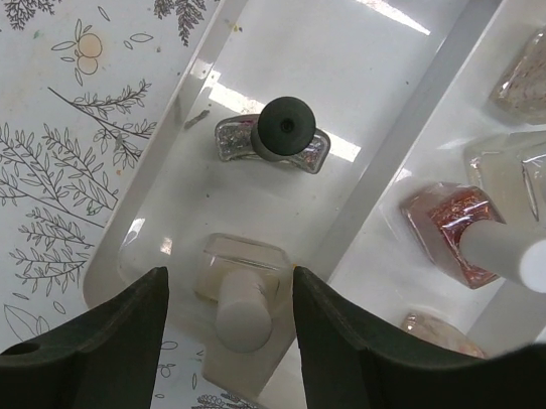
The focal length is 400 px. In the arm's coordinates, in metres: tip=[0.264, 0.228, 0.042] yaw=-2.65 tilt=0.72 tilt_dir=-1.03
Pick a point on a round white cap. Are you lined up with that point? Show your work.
Round white cap: pixel (243, 322)
Spot straight below the gripper: (229, 276)
Error right in the image: about 0.005 m
Error up in the image: about -0.001 m
Image right, in the arm's axes = (cos(yaw), sin(yaw)) = (cos(-2.65), sin(-2.65)) = (-0.882, -0.472)
Image up, in the arm's axes = (-sin(yaw), cos(yaw)) = (0.472, -0.882)
Move = error right * image right + error up * image up = 0.005 * (-0.882, -0.472) + (-0.001) * (0.472, -0.882) = (-0.005, -0.001) m
Target = tip + move = (0.264, 0.228) + (-0.005, -0.001) = (0.259, 0.227) m
Length of the move = sqrt((-0.005)^2 + (-0.001)^2) = 0.005 m
Lined up (within 0.02 m)? 0.005 < 0.02, so yes
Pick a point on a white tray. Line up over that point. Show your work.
White tray: pixel (336, 47)
Spot straight below the gripper: (229, 276)
Error right in the image: about 0.042 m
Error up in the image: about 0.089 m
Image right, in the arm's axes = (cos(yaw), sin(yaw)) = (cos(-2.65), sin(-2.65)) = (-0.882, -0.472)
Image up, in the arm's axes = (-sin(yaw), cos(yaw)) = (0.472, -0.882)
Move = error right * image right + error up * image up = 0.042 * (-0.882, -0.472) + 0.089 * (0.472, -0.882) = (0.005, -0.098) m
Target = tip + move = (0.264, 0.228) + (0.005, -0.098) = (0.269, 0.130) m
Length of the move = sqrt(0.005^2 + (-0.098)^2) = 0.098 m
Already lined up (within 0.02 m)? 0.098 >= 0.02, so no
